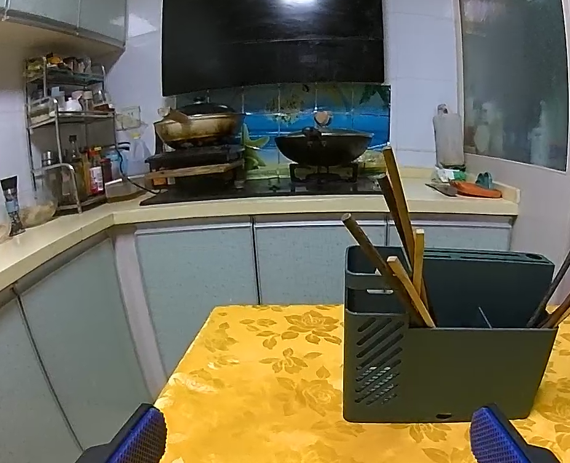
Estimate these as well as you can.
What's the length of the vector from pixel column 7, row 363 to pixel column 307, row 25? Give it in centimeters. Approximately 140.0 centimeters.
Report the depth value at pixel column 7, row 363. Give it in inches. Pixel column 7, row 363 sits about 23.2 inches away.
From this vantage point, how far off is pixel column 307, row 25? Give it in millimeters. Approximately 1291 millimeters.
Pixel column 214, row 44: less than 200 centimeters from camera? Yes
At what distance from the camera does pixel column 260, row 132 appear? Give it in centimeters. It's about 154.0 centimeters away.
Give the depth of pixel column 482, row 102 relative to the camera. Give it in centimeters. Pixel column 482, row 102 sits about 120.9 centimeters away.
